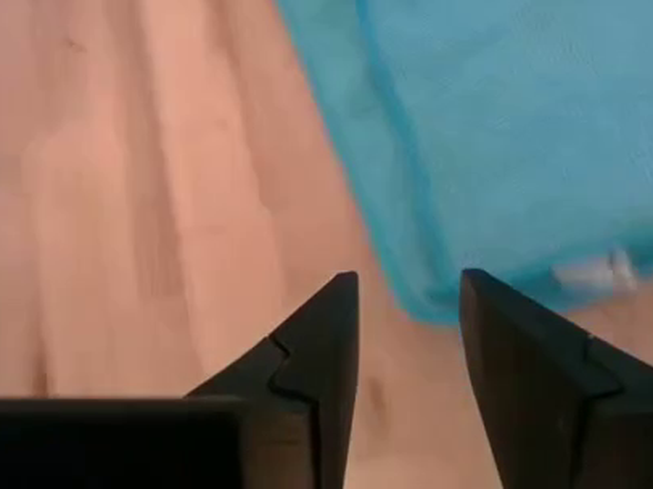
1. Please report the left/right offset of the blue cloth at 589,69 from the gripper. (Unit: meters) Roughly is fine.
Roughly 0.06 m right.
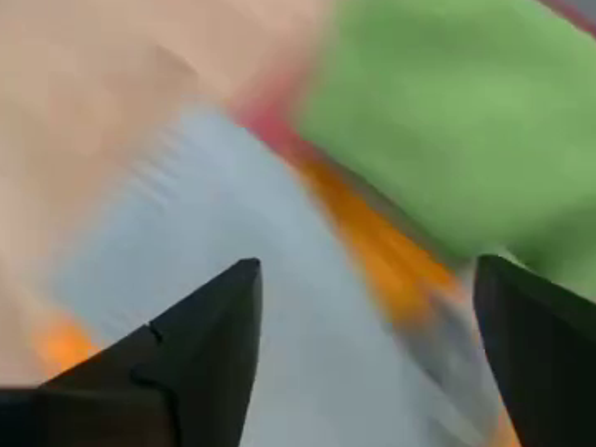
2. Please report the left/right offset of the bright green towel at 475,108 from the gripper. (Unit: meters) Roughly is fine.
Roughly 0.05 m right.
